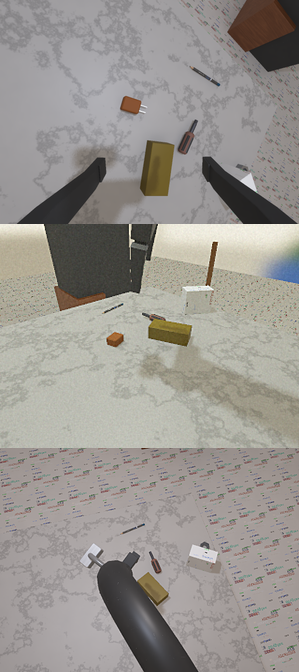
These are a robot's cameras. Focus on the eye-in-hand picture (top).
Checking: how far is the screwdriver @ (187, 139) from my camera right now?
The depth is 36.3 cm.
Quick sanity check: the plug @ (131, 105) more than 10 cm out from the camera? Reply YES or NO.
YES
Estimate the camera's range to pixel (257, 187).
Roughly 162.5 cm.
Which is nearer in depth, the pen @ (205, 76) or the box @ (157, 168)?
It's the box.
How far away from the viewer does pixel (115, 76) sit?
Estimated at 33.3 cm.
